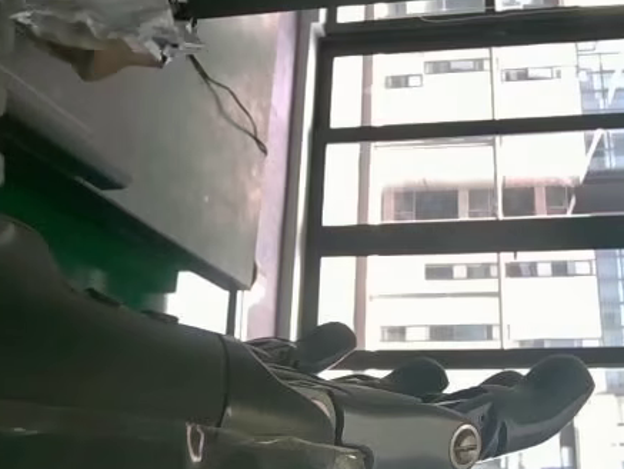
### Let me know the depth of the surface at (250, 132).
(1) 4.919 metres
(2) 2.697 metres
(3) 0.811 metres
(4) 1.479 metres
(3)

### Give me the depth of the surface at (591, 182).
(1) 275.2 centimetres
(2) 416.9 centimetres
(1)

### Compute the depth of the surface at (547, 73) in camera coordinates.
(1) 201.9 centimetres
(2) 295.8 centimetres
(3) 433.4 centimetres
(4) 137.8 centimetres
(2)

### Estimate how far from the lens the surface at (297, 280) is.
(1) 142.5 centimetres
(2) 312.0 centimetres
(2)

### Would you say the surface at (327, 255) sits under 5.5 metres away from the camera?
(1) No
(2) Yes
(2)

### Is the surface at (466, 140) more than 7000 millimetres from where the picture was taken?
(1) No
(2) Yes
(1)

